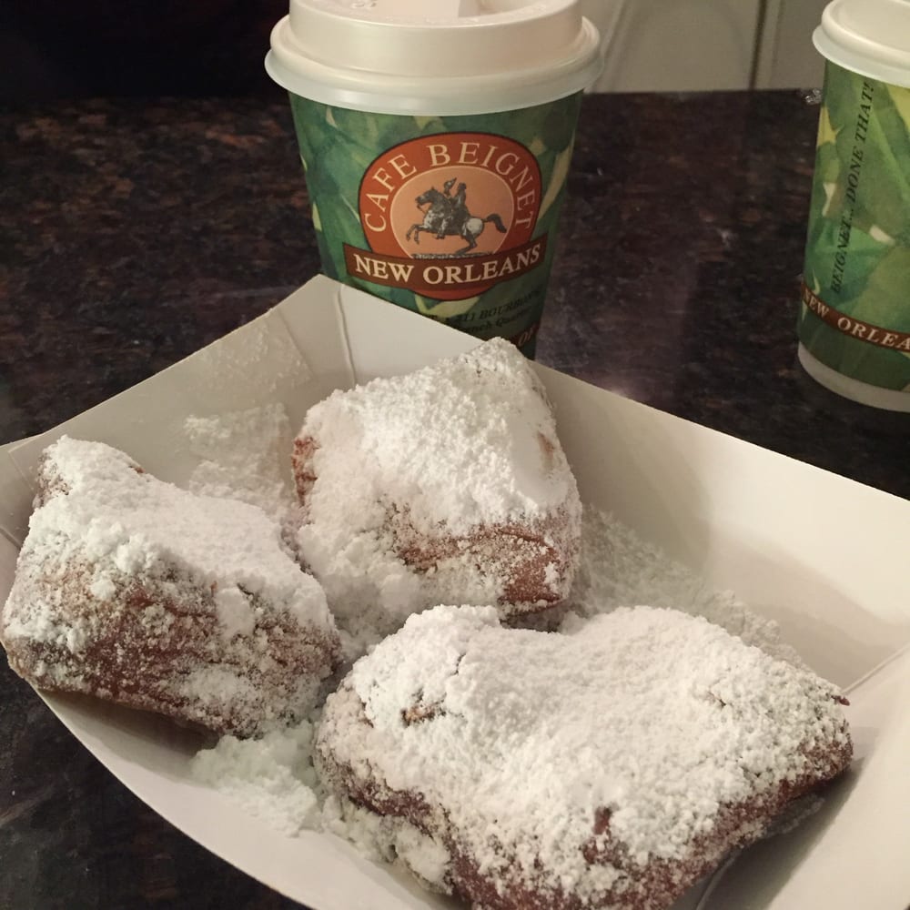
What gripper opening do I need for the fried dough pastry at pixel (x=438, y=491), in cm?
About 7.3 cm
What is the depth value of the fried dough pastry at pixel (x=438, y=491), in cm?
About 37.7 cm
